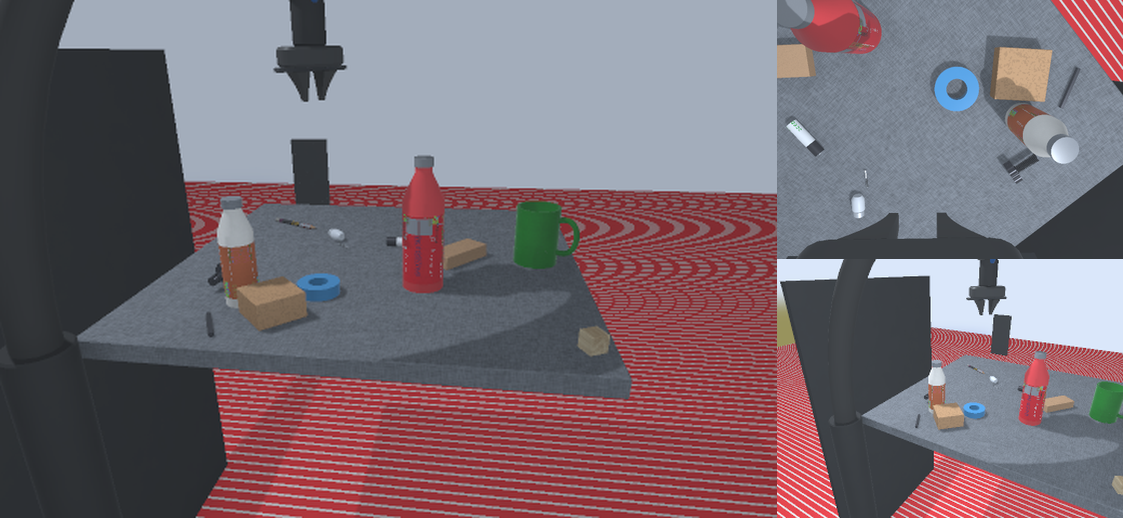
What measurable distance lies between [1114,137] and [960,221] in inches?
11.78

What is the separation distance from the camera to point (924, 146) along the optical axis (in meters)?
0.47

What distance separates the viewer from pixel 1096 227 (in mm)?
703

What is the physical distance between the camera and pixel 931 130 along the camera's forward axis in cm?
45.9

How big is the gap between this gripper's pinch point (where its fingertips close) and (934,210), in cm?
33.3

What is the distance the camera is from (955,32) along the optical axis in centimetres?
42.3

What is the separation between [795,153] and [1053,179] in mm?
441

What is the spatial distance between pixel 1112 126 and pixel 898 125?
1.158 feet

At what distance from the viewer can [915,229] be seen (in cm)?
50.4

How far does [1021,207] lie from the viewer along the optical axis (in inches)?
19.76

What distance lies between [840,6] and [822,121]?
0.24 meters

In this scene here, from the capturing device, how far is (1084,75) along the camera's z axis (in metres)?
0.45

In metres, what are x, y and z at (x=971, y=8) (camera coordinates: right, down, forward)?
(0.031, -0.180, 0.415)

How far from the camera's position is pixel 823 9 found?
0.795ft

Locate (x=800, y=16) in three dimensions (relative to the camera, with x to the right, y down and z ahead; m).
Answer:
(-0.118, -0.089, 0.216)

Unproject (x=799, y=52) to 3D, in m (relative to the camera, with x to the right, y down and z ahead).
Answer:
(-0.217, -0.111, 0.397)

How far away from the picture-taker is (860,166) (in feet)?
1.54

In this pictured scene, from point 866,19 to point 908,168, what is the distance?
24.7 cm

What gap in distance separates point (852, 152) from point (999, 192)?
26.3 cm
